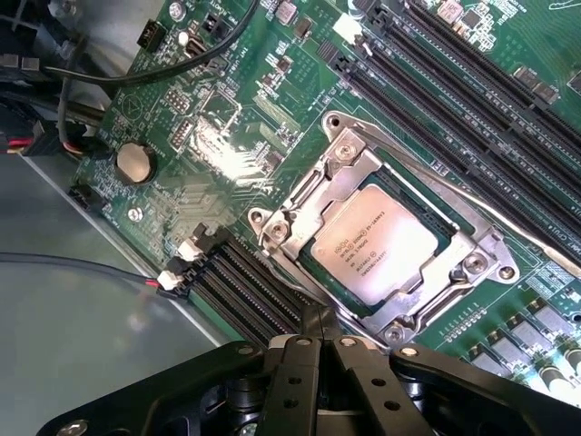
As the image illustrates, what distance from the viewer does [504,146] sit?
0.13 m

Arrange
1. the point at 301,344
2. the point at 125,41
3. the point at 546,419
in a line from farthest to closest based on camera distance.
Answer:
the point at 125,41
the point at 301,344
the point at 546,419

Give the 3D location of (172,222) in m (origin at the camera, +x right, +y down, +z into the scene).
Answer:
(-0.061, 0.000, 0.186)

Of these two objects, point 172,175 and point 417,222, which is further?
point 172,175

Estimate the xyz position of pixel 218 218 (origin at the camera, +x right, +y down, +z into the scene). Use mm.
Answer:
(-36, -2, 178)

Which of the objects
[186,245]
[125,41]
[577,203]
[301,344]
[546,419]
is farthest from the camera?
[125,41]

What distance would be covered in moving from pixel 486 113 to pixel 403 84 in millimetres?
33

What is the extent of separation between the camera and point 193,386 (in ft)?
0.28

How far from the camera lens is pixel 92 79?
0.466 ft

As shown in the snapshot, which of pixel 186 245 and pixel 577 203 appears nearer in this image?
pixel 577 203

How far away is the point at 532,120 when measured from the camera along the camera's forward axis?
129mm

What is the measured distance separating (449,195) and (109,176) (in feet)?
0.56

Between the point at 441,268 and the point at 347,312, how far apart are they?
0.05 m

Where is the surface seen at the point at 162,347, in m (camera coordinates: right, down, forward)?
(-0.059, 0.058, 0.165)

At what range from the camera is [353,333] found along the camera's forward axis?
0.17 meters

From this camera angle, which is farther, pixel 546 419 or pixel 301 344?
pixel 301 344

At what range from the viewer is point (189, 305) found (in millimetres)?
188

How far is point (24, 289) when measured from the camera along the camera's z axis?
145 millimetres

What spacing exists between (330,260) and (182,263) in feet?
0.23

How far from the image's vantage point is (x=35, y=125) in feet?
0.51

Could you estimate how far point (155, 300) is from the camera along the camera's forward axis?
0.18 metres

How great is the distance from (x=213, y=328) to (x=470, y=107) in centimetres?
15.7

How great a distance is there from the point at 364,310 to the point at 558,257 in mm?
79
